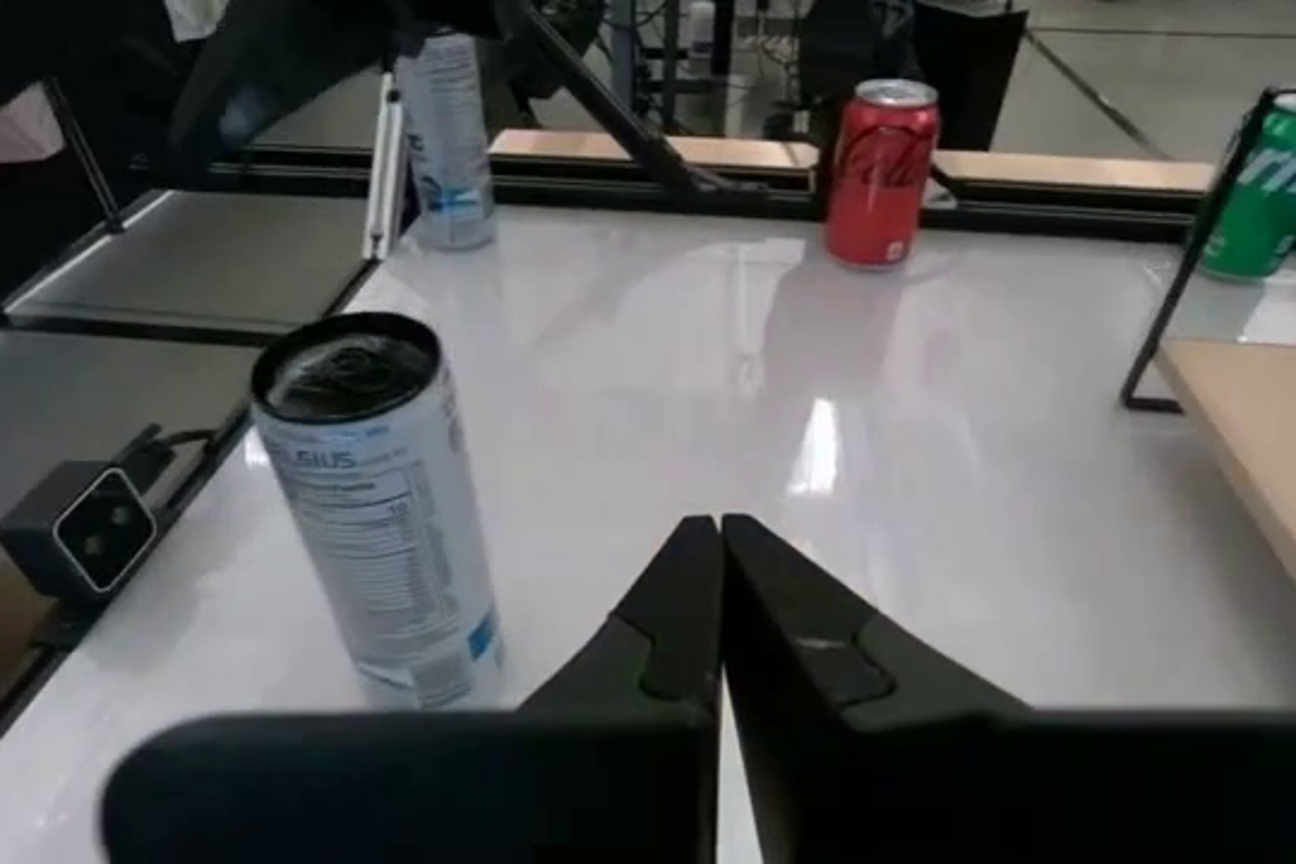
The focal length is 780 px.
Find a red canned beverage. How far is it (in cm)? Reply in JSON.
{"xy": [891, 123], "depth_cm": 52.6}
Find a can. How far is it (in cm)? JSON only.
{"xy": [356, 421], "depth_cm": 20.6}
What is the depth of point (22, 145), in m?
2.061
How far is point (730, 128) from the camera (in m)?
2.929
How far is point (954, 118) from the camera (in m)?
2.588
